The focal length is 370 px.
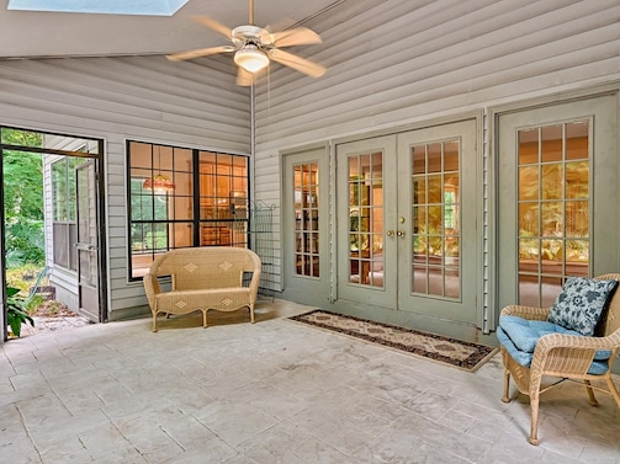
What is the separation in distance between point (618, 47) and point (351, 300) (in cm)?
379

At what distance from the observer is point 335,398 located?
2692 millimetres

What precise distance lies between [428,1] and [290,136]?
103 inches

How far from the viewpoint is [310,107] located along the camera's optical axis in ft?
17.7

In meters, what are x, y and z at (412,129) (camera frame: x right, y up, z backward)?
(1.20, 1.19, -4.19)

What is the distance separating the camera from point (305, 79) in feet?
17.7

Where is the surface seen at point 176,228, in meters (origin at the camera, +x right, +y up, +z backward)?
(-1.98, 0.06, -5.79)

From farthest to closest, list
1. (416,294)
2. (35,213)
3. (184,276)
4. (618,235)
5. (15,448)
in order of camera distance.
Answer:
(35,213)
(184,276)
(416,294)
(618,235)
(15,448)

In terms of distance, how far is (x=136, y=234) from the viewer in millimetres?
5361

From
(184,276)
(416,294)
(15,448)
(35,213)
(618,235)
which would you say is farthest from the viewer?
(35,213)

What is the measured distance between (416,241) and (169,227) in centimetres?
362

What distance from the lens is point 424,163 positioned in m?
4.15

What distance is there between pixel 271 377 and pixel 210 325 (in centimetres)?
184

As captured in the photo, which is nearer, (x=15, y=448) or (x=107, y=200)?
(x=15, y=448)

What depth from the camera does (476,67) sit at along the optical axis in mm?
3594

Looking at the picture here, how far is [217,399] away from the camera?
276cm

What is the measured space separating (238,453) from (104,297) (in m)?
3.69

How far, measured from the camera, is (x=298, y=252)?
5766 millimetres

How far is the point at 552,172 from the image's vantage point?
3205mm

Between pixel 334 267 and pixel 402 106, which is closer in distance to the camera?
pixel 402 106

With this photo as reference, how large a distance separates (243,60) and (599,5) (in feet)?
9.57

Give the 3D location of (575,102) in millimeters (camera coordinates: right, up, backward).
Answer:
(2323, 1133, -3036)

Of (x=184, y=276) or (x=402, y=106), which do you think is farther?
(x=184, y=276)
